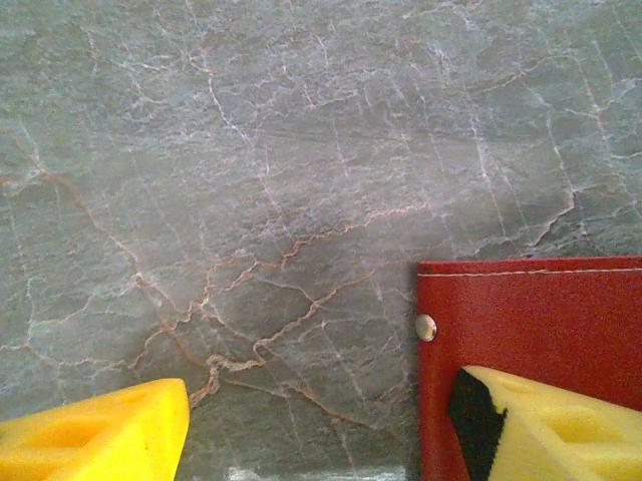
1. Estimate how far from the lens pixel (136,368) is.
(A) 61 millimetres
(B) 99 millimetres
(B)
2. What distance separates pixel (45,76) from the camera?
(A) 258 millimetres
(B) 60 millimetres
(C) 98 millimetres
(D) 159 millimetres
(C)
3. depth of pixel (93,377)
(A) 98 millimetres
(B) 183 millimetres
(A)
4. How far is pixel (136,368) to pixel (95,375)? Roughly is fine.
10 millimetres
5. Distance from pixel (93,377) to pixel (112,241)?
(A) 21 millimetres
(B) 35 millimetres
(B)
